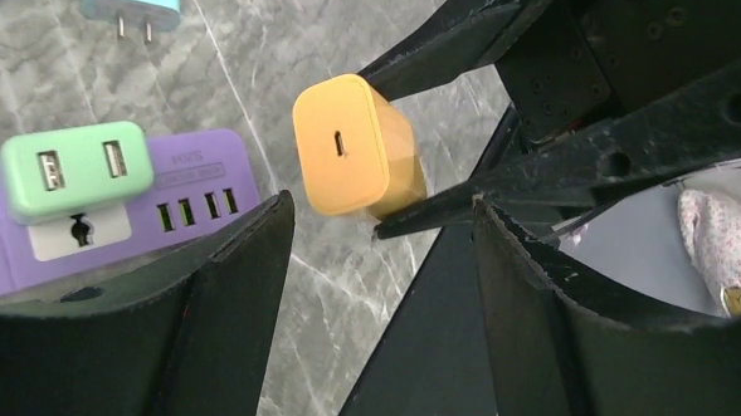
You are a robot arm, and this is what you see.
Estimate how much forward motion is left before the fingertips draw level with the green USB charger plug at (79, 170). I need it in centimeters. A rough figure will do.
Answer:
About 1 centimeter along the axis.
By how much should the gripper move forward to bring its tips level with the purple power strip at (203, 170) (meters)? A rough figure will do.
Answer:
0.06 meters.
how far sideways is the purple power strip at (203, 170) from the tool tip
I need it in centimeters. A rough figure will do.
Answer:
Roughly 9 centimeters left.
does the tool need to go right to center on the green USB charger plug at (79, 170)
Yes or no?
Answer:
No
